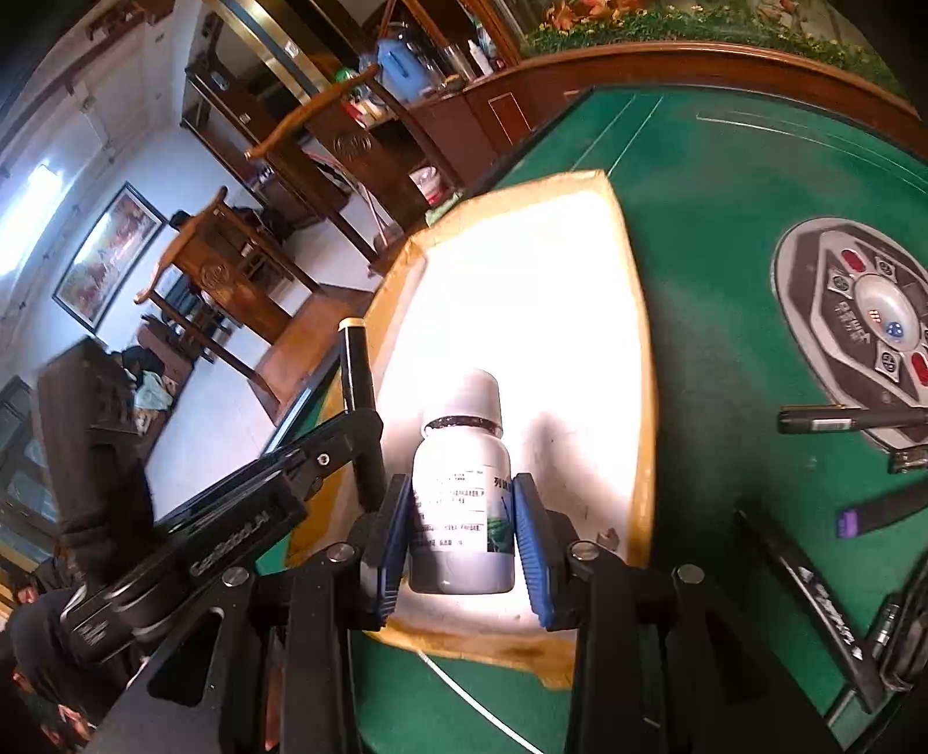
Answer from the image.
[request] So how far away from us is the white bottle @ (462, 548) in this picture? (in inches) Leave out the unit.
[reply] 3.6
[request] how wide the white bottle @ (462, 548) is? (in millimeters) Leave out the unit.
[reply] 29
